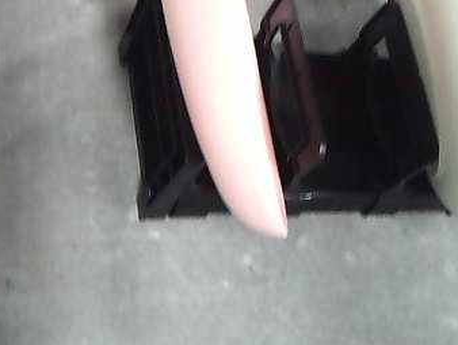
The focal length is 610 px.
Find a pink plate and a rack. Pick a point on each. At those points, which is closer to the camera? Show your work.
Pink plate: at (217, 75), depth ~ 23.4 cm
Rack: at (170, 128), depth ~ 31.9 cm
Depths: 23.4 < 31.9
Closer: pink plate
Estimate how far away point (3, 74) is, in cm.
36.7
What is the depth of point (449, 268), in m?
0.42
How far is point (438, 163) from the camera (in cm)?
34.1
